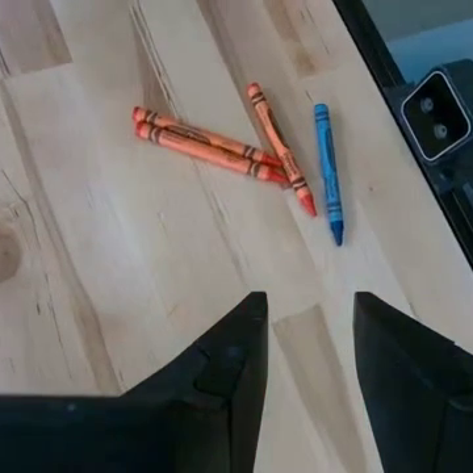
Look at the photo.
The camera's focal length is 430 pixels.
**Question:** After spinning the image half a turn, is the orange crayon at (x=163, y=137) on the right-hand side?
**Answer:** yes

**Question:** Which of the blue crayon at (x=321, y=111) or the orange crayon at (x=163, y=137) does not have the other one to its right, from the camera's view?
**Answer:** the blue crayon

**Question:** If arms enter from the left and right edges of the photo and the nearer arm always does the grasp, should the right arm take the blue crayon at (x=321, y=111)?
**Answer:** yes

